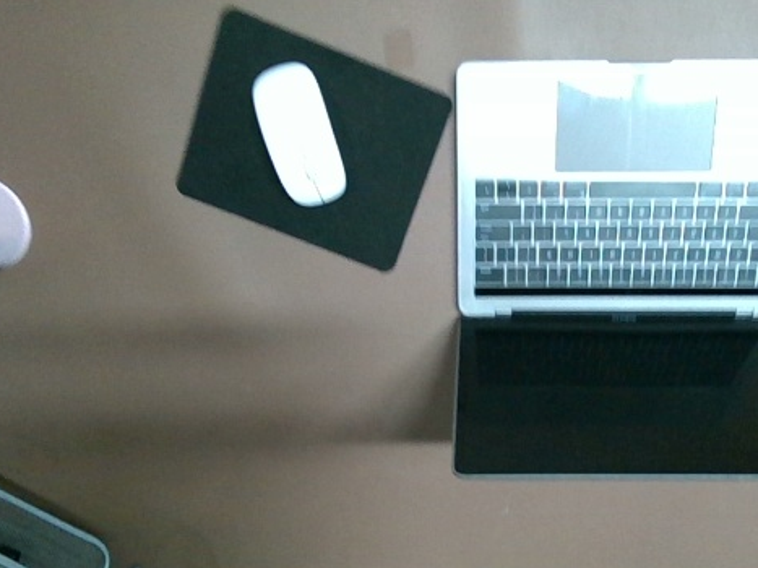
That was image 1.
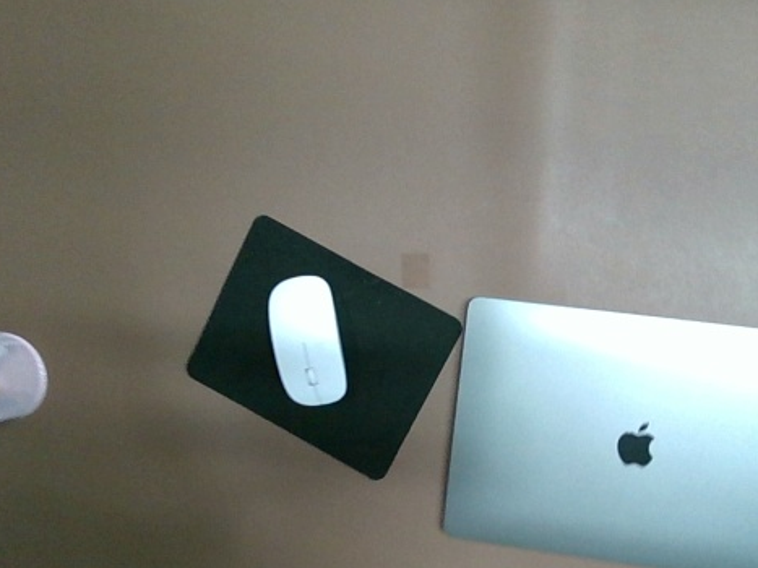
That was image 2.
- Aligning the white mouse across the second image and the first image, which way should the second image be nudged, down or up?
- Up
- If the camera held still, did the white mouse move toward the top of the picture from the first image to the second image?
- No
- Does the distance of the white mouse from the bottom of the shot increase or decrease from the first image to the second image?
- Decrease
